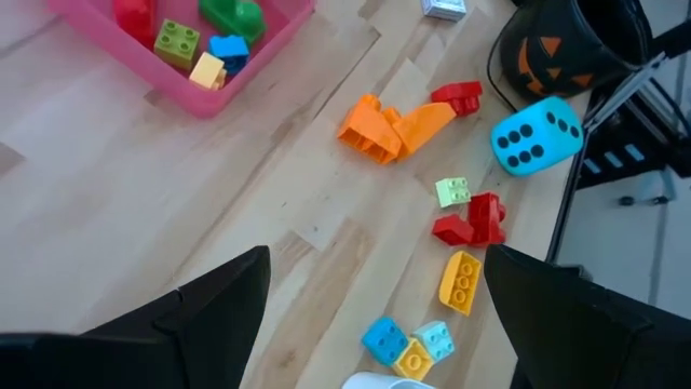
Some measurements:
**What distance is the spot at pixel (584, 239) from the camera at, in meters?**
1.884 m

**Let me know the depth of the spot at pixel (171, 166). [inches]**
12.2 in

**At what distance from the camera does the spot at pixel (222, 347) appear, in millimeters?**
76 mm

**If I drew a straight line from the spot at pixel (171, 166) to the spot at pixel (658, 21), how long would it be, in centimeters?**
73.5 cm

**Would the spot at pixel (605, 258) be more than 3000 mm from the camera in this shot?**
No

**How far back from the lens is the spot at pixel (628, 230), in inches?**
81.8 in

